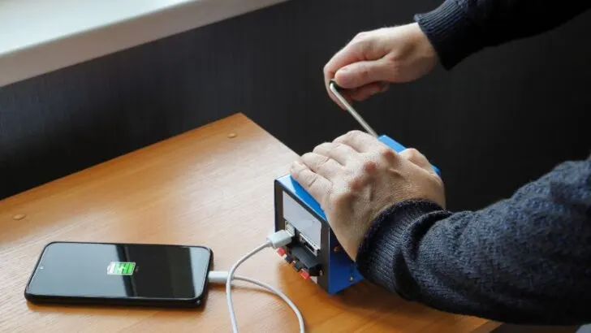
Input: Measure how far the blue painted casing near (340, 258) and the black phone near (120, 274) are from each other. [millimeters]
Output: 188 millimetres
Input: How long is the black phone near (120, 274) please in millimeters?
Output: 149 millimetres
